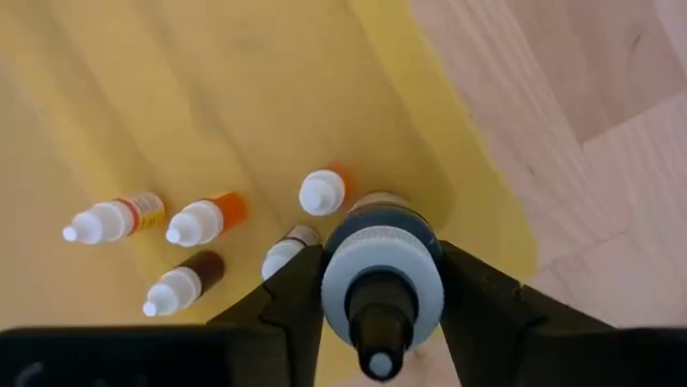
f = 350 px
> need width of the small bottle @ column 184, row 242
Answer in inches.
0.7 inches
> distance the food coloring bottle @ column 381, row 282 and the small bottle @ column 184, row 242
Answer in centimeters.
9.5 centimeters
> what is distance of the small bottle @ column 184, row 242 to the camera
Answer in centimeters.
13.6 centimeters
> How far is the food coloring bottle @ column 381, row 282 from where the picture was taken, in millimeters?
73 millimeters
